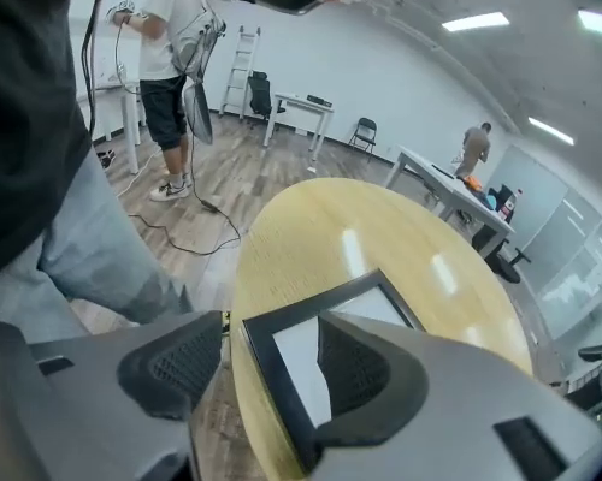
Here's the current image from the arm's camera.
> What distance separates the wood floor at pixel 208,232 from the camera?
approx. 106.5 cm
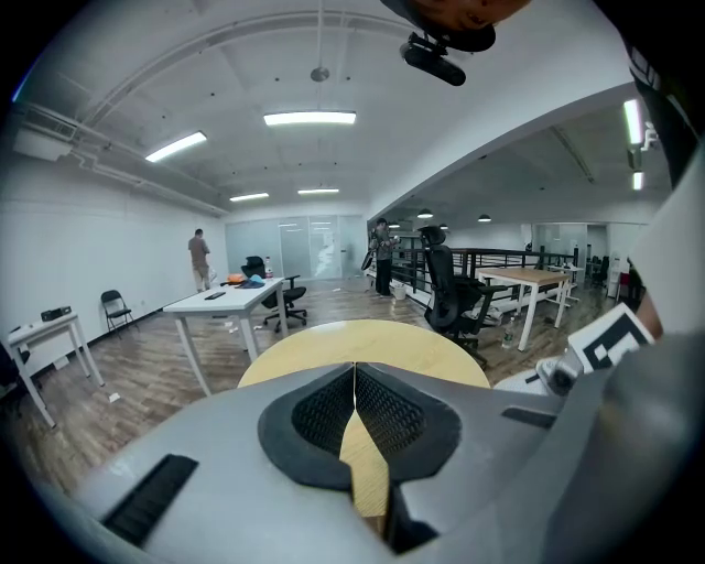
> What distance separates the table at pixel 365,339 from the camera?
approx. 53.9 cm
